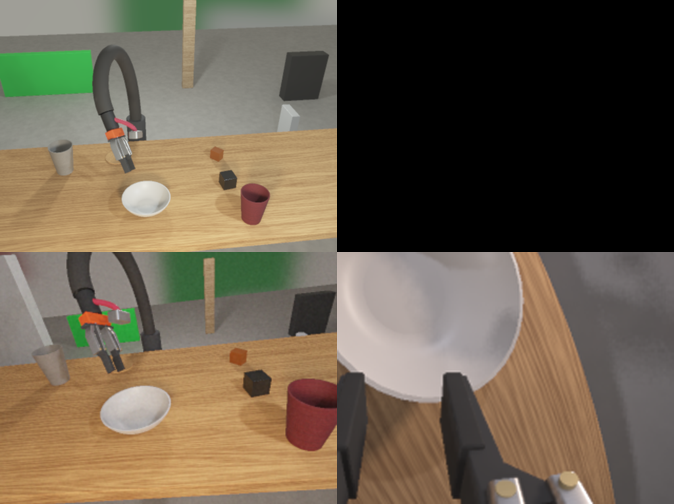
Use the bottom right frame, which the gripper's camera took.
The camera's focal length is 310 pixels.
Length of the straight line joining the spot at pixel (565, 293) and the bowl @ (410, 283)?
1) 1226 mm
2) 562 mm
2)

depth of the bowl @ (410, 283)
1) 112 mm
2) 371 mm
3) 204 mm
3)

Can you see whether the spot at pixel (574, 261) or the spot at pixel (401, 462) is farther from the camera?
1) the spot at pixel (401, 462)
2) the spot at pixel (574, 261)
2)

